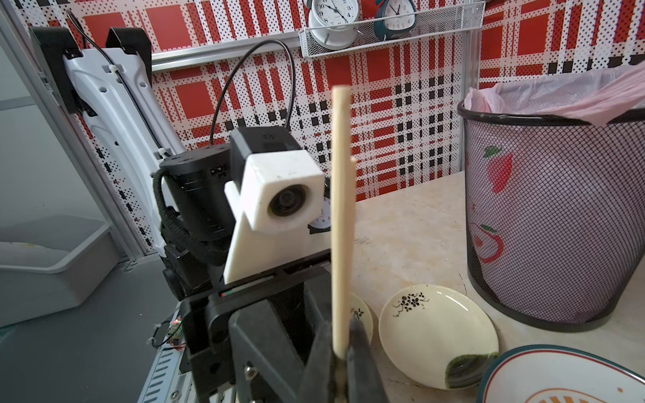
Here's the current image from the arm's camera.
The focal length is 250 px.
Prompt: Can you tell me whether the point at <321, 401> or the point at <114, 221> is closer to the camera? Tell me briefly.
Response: Looks like the point at <321, 401>.

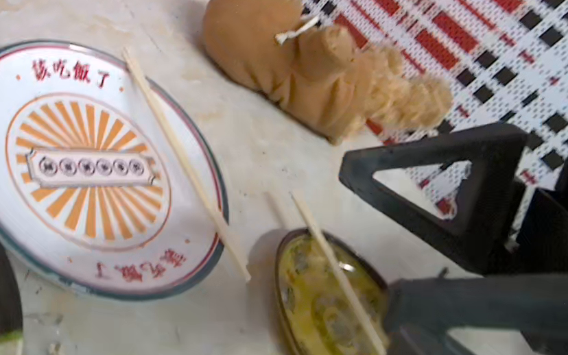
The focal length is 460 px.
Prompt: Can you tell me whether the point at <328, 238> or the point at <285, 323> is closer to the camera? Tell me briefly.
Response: Looks like the point at <285, 323>.

